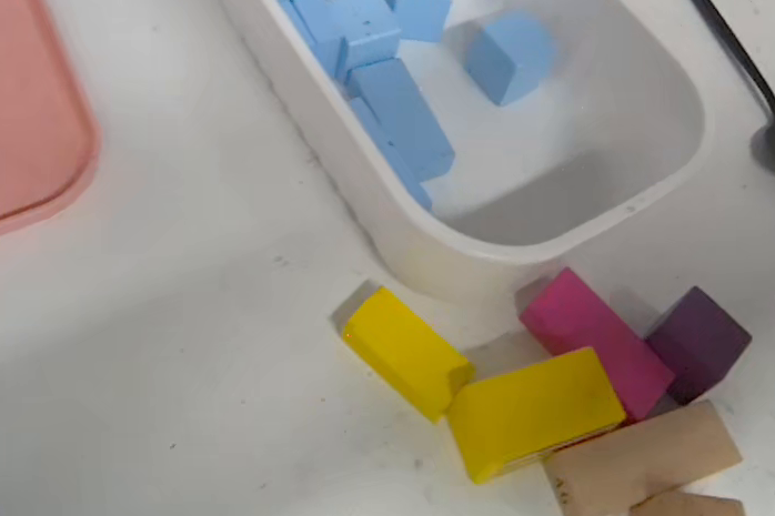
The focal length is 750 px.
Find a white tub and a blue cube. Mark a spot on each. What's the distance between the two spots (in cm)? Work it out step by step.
White tub: pixel (579, 154), depth ~ 38.6 cm
Blue cube: pixel (386, 84), depth ~ 36.9 cm
Offset in the image plane ~ 10.5 cm
Depth offset = 38.6 - 36.9 = 1.7 cm
Distance = sqrt(offset in the image plane**2 + depth offset**2) = sqrt(10.5**2 + 1.7**2) = 10.6 cm
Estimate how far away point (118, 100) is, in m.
0.358
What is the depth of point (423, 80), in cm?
39.7
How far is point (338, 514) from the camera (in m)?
0.271
